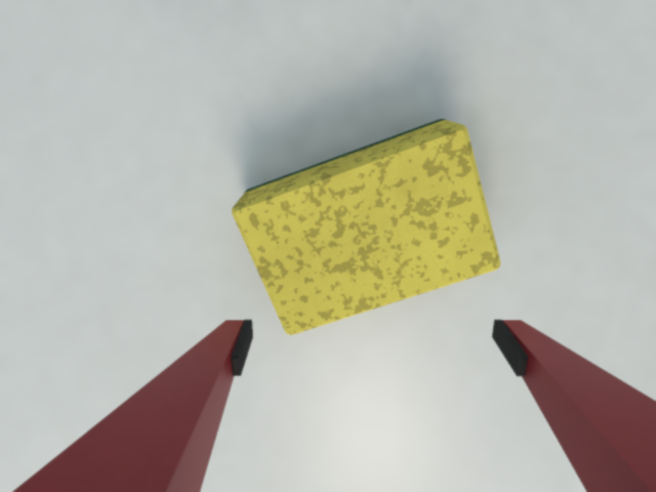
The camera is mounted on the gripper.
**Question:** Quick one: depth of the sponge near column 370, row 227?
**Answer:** 17.2 centimeters

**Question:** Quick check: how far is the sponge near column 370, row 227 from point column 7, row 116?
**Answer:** 15.9 centimeters

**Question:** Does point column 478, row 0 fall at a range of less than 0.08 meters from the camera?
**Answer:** No

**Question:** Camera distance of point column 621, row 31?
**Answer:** 17.7 centimeters

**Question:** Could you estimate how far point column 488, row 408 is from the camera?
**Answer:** 23.8 centimeters

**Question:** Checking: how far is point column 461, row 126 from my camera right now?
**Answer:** 16.1 centimeters

